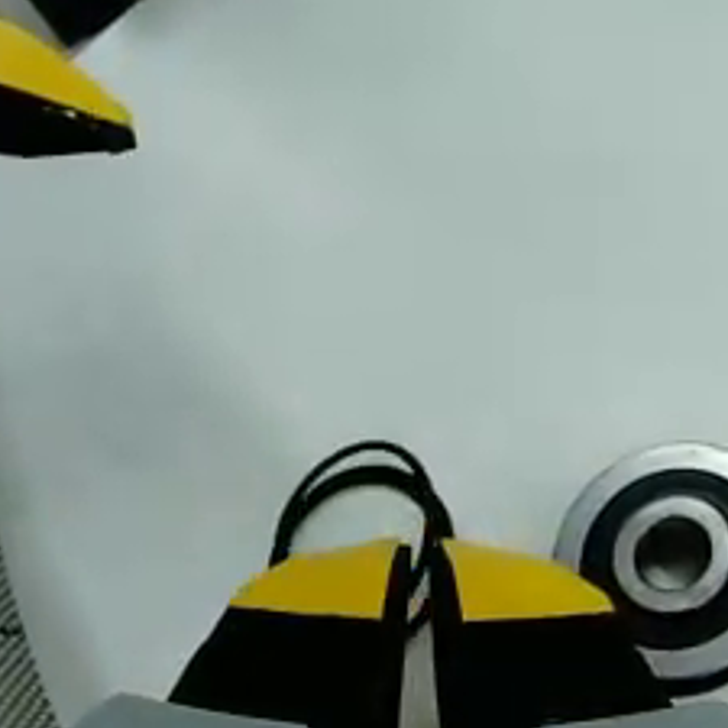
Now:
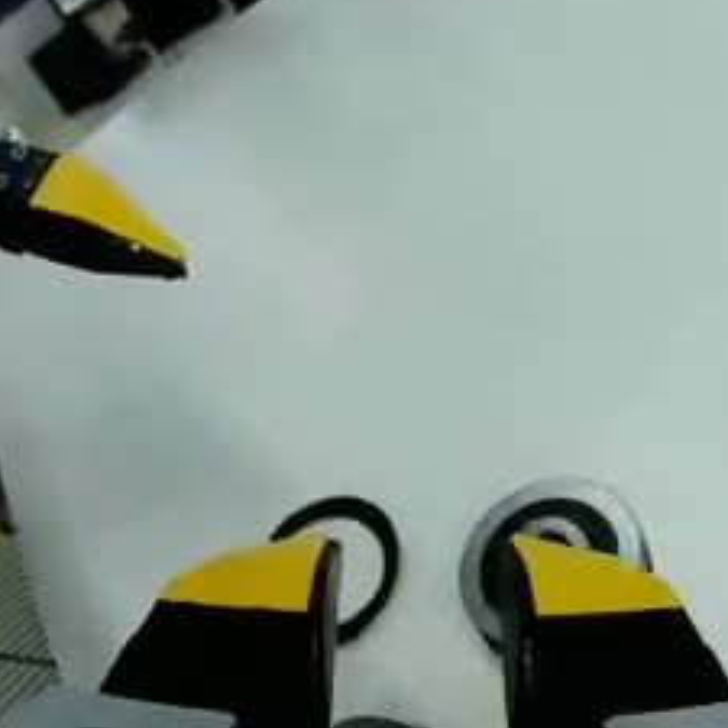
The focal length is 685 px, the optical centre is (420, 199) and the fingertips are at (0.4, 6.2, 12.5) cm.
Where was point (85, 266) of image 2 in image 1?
[23, 152]
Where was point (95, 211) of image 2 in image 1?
[23, 77]
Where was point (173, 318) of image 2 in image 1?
[156, 245]
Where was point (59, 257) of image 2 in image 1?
out of view
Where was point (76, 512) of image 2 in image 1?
[46, 472]
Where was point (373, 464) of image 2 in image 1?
[394, 412]
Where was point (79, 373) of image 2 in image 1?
[50, 311]
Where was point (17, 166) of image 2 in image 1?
out of view
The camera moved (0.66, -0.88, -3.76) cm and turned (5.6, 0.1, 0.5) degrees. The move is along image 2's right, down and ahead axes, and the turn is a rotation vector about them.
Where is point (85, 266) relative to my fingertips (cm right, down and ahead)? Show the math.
In image 1: (23, 152)
Lens distortion: too large to triangulate
Estimated depth ≈ 17.4 cm
Right of the camera ≈ -9.3 cm
Down from the camera ≈ 1.9 cm
From the fingertips = (right, down, depth) - fingertips = (-9.3, 1.9, 17.4) - (0.4, 6.2, 12.5) = (-9.7, -4.3, 4.9) cm
Would the fingertips close on that exact spot? no
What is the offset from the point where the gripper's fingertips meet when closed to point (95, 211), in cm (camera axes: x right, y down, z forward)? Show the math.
In image 1: (23, 77)
Lens distortion: too large to triangulate
Estimated depth ≈ 16.9 cm
Right of the camera ≈ -8.7 cm
Down from the camera ≈ 0.3 cm
From the fingertips = (right, down, depth) - fingertips = (-8.7, 0.3, 16.9) - (0.4, 6.2, 12.5) = (-9.1, -5.9, 4.4) cm
Would the fingertips close on that exact spot? no
